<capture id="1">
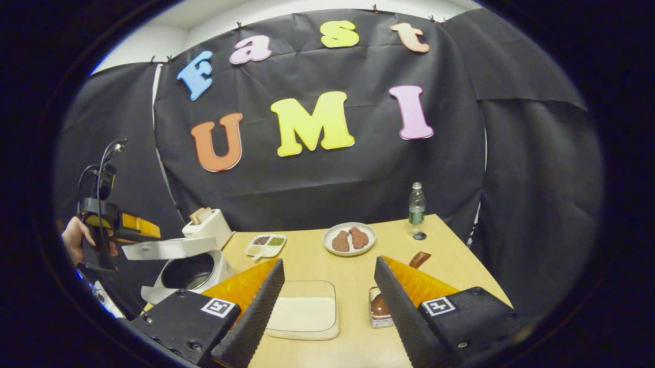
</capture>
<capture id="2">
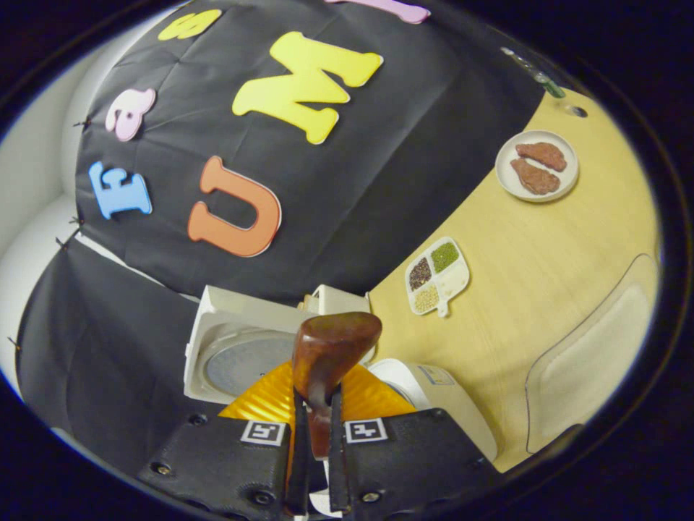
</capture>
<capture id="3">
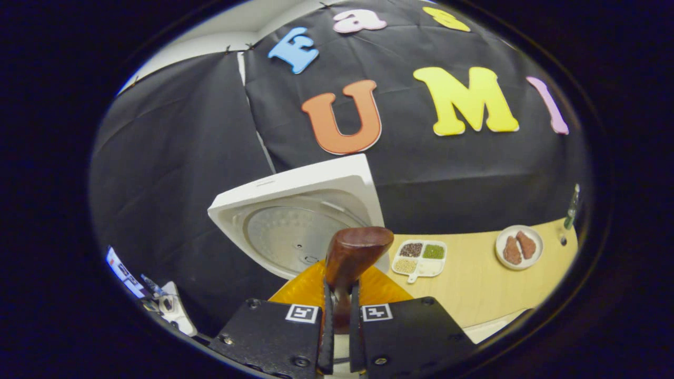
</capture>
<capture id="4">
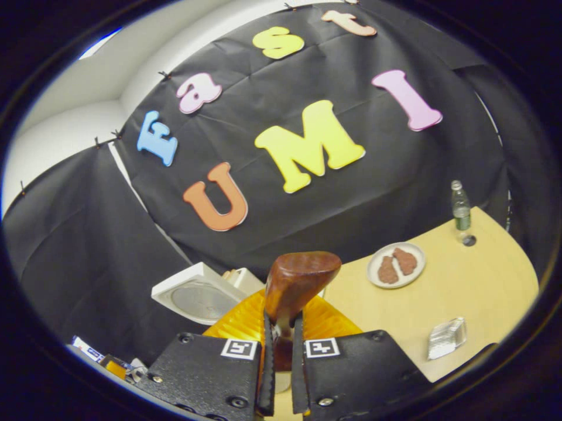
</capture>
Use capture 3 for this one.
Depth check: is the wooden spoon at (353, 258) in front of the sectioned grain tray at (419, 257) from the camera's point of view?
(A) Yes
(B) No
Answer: (A)
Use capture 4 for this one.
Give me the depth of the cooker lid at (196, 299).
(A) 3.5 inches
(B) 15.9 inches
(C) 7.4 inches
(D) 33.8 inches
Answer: (B)
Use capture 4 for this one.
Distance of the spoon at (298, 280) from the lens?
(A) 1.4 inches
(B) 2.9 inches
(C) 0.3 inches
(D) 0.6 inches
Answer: (B)
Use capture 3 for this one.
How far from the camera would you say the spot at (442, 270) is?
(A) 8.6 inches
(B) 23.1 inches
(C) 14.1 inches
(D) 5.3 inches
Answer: (C)
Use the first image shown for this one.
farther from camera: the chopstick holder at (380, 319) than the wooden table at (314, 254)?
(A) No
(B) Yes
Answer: (A)
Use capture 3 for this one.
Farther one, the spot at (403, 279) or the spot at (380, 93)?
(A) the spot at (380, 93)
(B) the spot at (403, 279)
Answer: (A)
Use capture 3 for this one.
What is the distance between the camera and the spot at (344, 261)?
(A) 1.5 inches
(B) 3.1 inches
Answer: (B)
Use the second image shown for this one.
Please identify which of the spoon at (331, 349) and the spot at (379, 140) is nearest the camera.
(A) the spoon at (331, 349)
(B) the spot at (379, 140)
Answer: (A)
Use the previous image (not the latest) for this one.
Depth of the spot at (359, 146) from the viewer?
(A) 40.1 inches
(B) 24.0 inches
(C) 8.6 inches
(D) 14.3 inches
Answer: (B)
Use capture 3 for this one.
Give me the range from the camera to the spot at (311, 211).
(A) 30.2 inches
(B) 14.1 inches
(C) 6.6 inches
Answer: (C)
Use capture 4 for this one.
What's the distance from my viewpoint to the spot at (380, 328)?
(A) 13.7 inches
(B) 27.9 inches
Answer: (A)
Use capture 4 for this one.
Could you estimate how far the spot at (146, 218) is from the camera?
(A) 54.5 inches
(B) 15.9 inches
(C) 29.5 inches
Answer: (C)
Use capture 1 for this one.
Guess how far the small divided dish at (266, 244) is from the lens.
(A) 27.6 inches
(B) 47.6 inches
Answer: (A)
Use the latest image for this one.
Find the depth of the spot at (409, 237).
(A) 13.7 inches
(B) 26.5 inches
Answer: (B)
